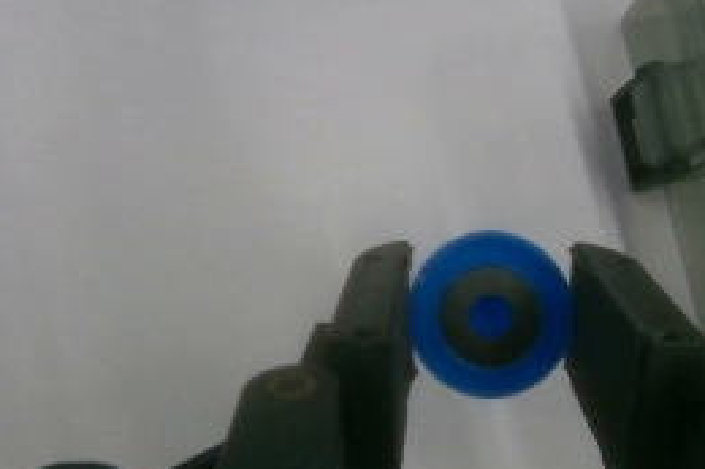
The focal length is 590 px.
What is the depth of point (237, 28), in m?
0.160
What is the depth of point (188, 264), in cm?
15.2
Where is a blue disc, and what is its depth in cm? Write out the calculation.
Position in the image: (481, 253)
Opposite edges: (490, 231), (490, 397)
Span in the image = 397 - 231 = 166 px
Real span ≈ 2.5 cm
Distance from the camera = focal length * real span / span in the image = 590 * 2.5 / 166 = 8.9 cm
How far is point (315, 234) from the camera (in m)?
0.155
